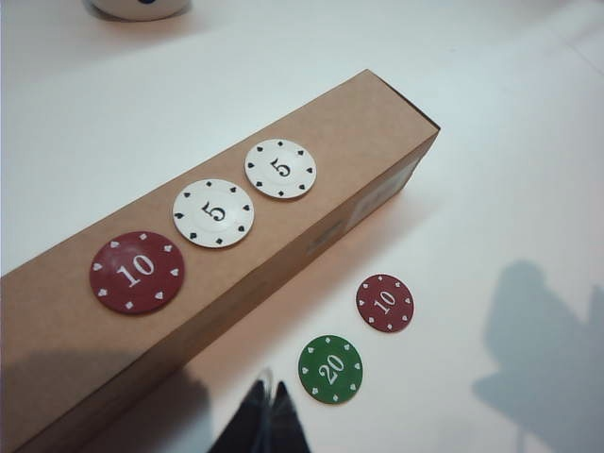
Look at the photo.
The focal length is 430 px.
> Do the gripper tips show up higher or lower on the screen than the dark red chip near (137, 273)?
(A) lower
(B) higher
A
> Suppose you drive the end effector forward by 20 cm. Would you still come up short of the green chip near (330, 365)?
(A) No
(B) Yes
A
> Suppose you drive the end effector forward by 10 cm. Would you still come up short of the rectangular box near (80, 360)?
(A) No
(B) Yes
A
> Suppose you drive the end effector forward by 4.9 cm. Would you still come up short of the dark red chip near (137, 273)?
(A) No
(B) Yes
B
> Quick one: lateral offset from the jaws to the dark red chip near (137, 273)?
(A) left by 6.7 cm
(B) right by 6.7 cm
A
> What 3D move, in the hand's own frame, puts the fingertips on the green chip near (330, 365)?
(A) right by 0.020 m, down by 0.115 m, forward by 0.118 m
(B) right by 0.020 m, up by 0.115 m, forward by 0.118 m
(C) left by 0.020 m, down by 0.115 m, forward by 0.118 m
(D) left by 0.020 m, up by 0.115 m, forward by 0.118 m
A
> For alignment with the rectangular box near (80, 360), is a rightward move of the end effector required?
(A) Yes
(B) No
B
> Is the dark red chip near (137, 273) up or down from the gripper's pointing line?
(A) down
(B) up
A
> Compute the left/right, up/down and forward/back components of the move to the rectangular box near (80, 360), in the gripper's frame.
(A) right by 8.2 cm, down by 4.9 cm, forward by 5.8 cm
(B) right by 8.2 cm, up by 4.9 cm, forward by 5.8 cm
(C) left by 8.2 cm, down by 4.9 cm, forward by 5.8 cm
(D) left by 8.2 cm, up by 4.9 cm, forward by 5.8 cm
C
